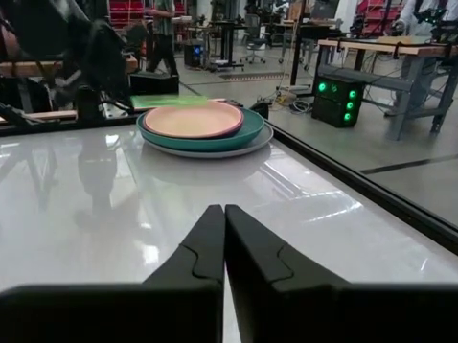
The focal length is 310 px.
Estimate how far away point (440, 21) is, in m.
3.06
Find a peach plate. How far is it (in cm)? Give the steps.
Position in the image: (194, 119)
Edges: (144, 125), (242, 116)
Size in the image = sqrt((242 - 144)**2 + (125 - 116)**2) = 98 px
Actual size ~ 18.9 cm
Distance from the camera = focal length * actual size / size in the image = 310 * 18.9 / 98 = 59.8 cm
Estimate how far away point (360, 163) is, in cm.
253.6
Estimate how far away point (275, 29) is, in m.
5.06
